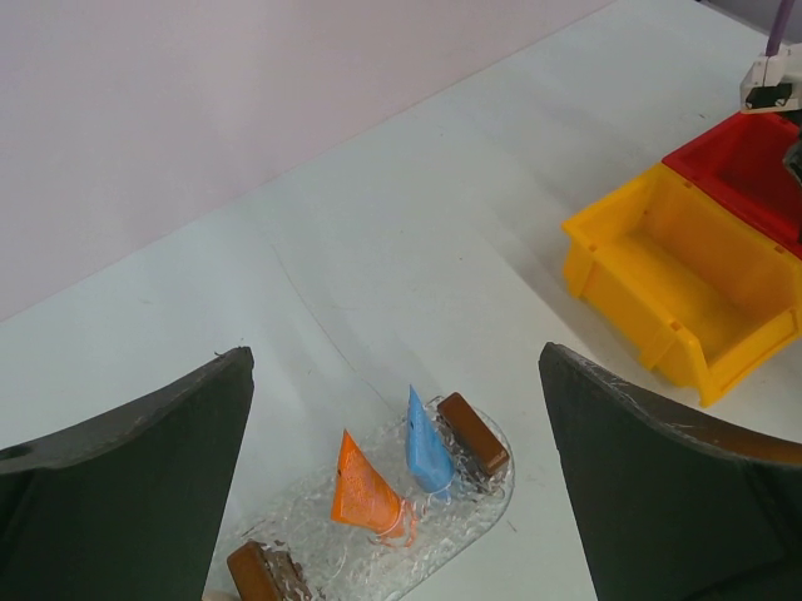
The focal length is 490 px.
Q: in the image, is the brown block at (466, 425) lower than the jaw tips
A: Yes.
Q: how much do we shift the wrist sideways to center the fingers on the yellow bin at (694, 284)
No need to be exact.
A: Around 27 centimeters right.
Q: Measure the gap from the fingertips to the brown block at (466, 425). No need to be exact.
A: 20 centimeters in a straight line.
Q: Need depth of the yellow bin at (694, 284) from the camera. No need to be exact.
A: Approximately 46 centimeters.
